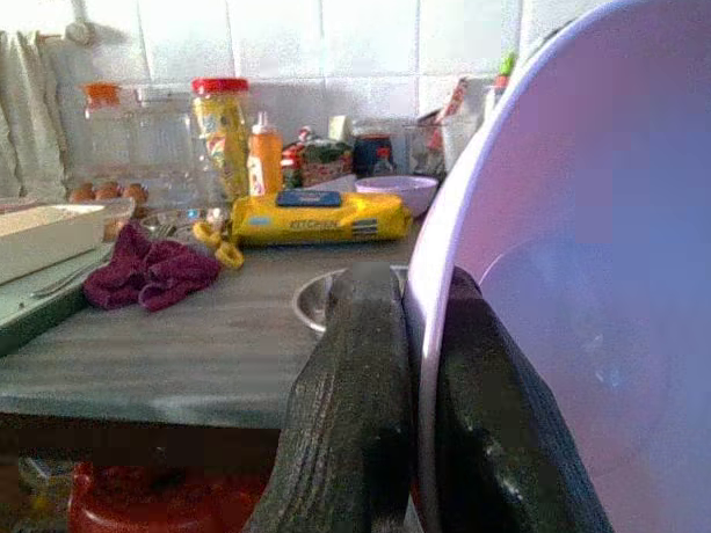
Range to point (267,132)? roughly 736 millimeters
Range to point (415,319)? roughly 71 millimeters
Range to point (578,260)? roughly 134 millimeters
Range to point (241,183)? roughly 885 millimeters
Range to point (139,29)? roughly 907 millimeters
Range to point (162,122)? roughly 903 millimeters
